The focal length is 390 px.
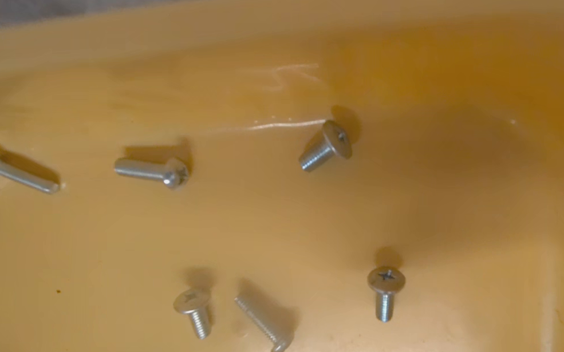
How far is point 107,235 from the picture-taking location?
151mm

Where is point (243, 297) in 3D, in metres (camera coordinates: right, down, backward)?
(-0.013, 0.040, -0.138)

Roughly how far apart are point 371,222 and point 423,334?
0.135ft

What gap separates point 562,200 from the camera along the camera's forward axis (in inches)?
3.90

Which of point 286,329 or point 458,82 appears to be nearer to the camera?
point 458,82

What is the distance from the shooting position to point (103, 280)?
15.6 centimetres

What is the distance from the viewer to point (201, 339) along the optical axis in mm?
145

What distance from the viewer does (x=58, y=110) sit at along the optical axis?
5.65 inches

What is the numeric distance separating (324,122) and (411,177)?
0.031m

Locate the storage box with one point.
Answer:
(426, 3)

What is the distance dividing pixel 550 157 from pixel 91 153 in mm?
146

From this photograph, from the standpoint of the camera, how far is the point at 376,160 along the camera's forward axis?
0.116m

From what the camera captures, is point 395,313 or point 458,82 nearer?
point 458,82

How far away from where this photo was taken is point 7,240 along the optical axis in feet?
0.540

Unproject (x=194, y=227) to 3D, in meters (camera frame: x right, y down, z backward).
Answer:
(-0.028, 0.017, -0.140)

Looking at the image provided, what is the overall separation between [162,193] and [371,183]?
70 mm

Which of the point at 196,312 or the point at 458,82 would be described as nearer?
the point at 458,82

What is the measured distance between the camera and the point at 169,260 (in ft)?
0.477
